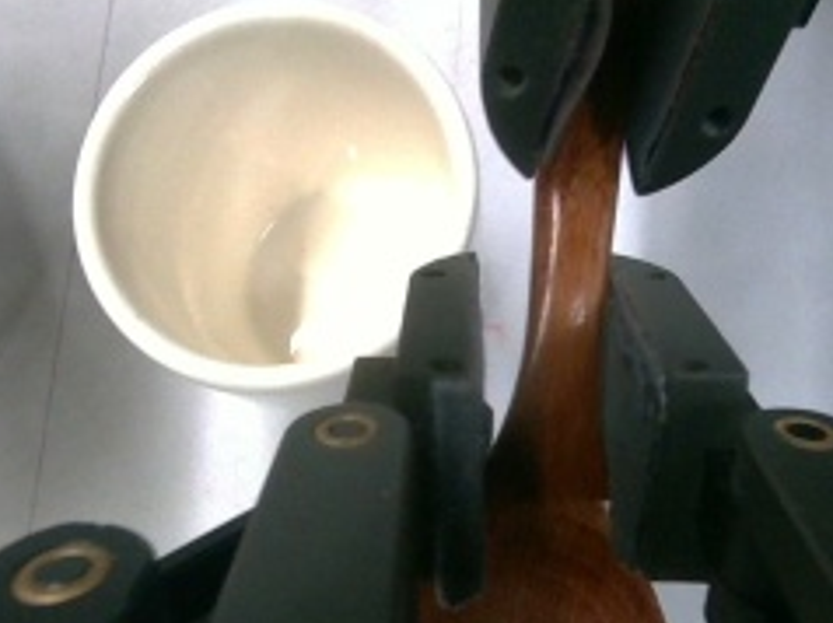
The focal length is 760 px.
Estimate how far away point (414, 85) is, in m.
0.120
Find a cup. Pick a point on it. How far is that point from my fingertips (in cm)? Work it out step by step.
Where the fingertips would meet: at (516, 359), depth ≈ 10.8 cm
Cup: at (278, 166), depth ≈ 15.4 cm
Ahead = object depth - fingertip depth = 15.4 - 10.8 = 4.6 cm
Right of the fingertips ≈ -4.6 cm
Down from the fingertips ≈ -4.1 cm
Straight-line distance = sqrt(ahead^2 + right^2 + down^2) = sqrt(4.6^2 + (-4.6)^2 + (-4.1)^2) = 7.7 cm
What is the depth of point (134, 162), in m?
0.125
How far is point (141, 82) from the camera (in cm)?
12.1
